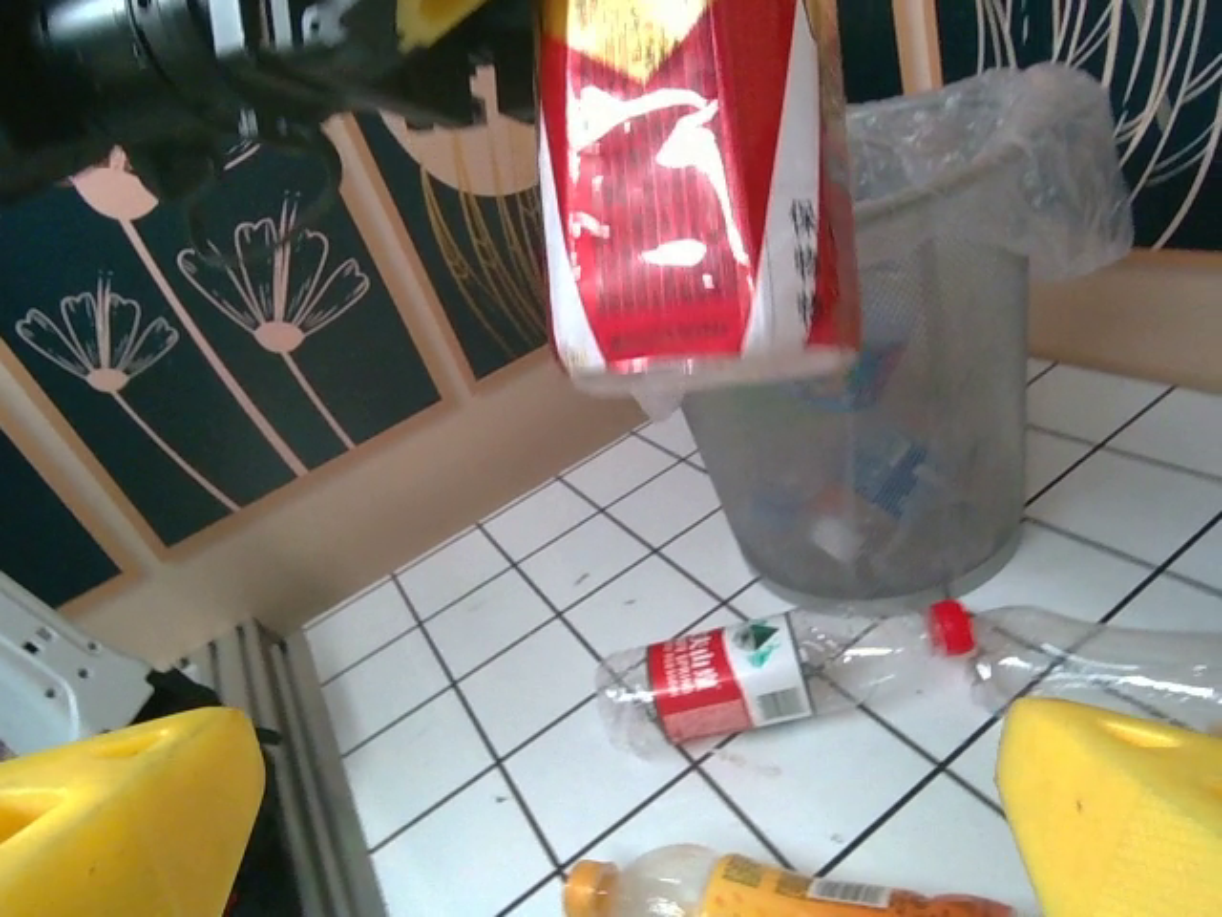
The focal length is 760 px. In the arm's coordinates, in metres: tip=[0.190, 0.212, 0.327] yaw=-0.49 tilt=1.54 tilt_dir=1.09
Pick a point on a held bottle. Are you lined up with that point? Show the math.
Held bottle: at (686, 193)
Where the gripper would land if lowered vertically: below the image
Gap right in the image ≈ 0.028 m
Gap up in the image ≈ 0.092 m
Image right, in the arm's axes = (cos(yaw), sin(yaw)) = (cos(-0.49), sin(-0.49)) = (0.882, -0.471)
Image up, in the arm's axes = (-sin(yaw), cos(yaw)) = (0.471, 0.882)
Move = gap right * image right + gap up * image up = 0.028 * (0.882, -0.471) + 0.092 * (0.471, 0.882) = (0.068, 0.068) m
Goal = tip + move = (0.190, 0.212) + (0.068, 0.068) = (0.258, 0.280) m
Distance to move = sqrt(0.068^2 + 0.068^2) = 0.096 m
Lined up (within 0.02 m)? 0.096 >= 0.02, so no
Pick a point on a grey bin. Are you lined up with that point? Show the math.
Grey bin: at (917, 384)
Where the gripper would land if lowered vertically: below the image
Gap right in the image ≈ 0.134 m
Gap up in the image ≈ 0.321 m
Image right, in the arm's axes = (cos(yaw), sin(yaw)) = (cos(-0.49), sin(-0.49)) = (0.882, -0.471)
Image up, in the arm's axes = (-sin(yaw), cos(yaw)) = (0.471, 0.882)
Move = gap right * image right + gap up * image up = 0.134 * (0.882, -0.471) + 0.321 * (0.471, 0.882) = (0.269, 0.220) m
Goal = tip + move = (0.190, 0.212) + (0.269, 0.220) = (0.459, 0.432) m
Distance to move = sqrt(0.269^2 + 0.220^2) = 0.348 m
Lined up (within 0.02 m)? 0.348 >= 0.02, so no
